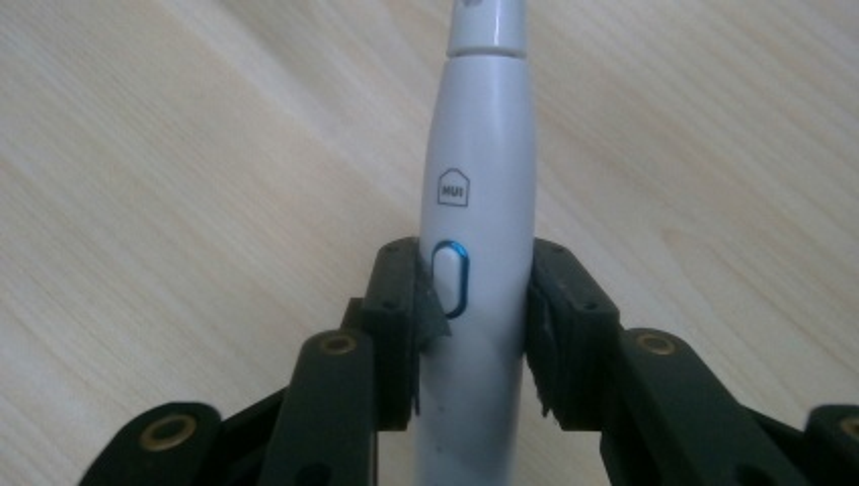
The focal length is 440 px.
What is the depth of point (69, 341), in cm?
15.8
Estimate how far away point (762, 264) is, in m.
0.178
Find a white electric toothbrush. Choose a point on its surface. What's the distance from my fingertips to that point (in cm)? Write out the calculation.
Where the fingertips would meet: at (463, 268), depth ≈ 11.2 cm
White electric toothbrush: at (479, 175), depth ≈ 8.6 cm
Ahead = object depth - fingertip depth = 8.6 - 11.2 = -2.6 cm
Right of the fingertips ≈ 0.1 cm
Down from the fingertips ≈ -2.0 cm
Straight-line distance = √(ahead² + right² + down²) = √((-2.6)² + 0.1² + (-2.0)²) = 3.3 cm
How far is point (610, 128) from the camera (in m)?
0.182
